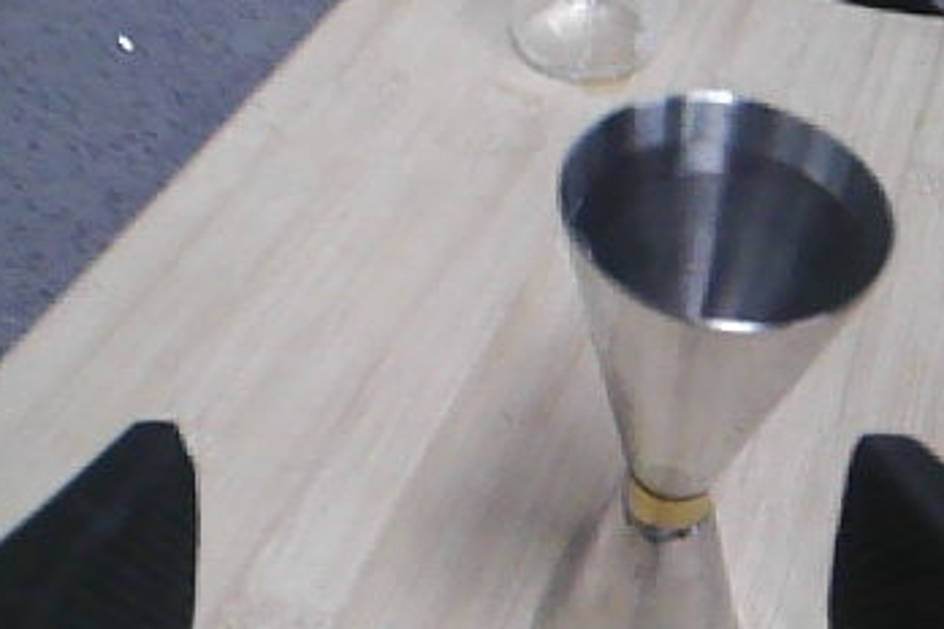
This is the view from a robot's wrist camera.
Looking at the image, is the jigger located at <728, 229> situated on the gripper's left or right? right
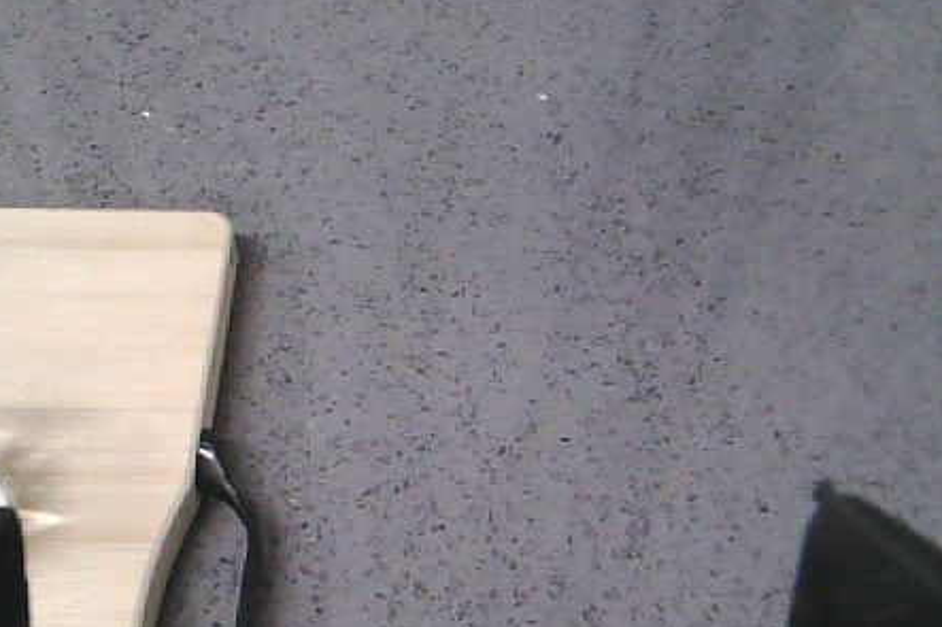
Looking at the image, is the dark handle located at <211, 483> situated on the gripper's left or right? left
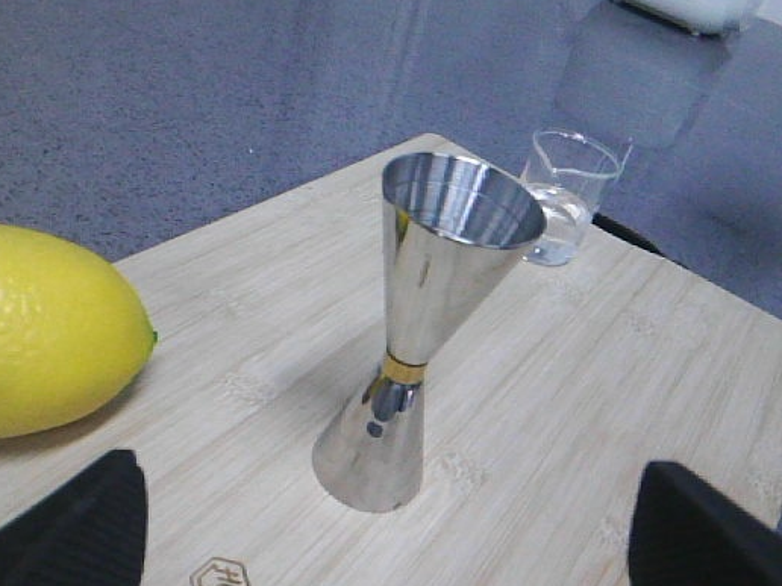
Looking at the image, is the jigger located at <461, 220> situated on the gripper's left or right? right
